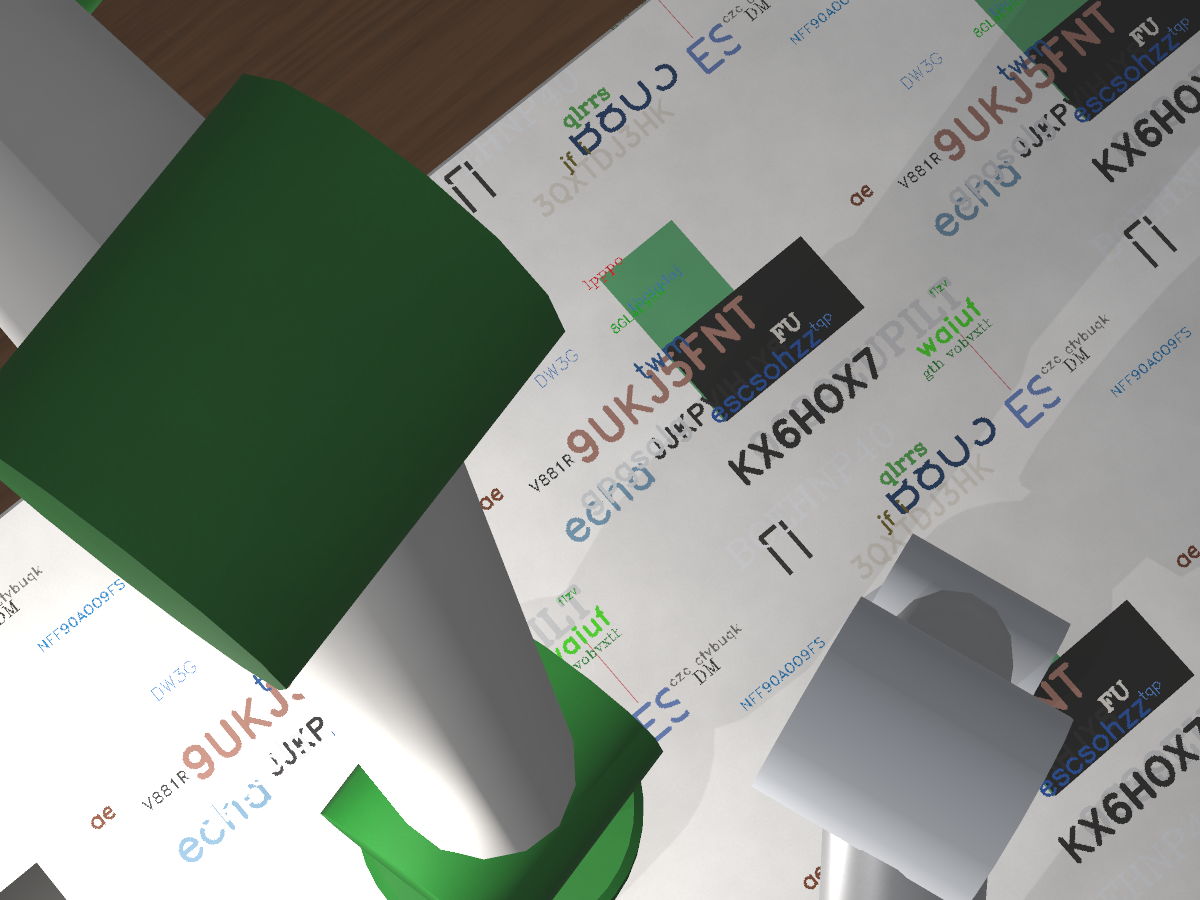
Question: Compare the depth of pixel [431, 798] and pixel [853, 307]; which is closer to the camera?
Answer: Pixel [431, 798]

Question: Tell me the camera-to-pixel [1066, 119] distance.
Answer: 1.36 m

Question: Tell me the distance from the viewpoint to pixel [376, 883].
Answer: 1.25 m

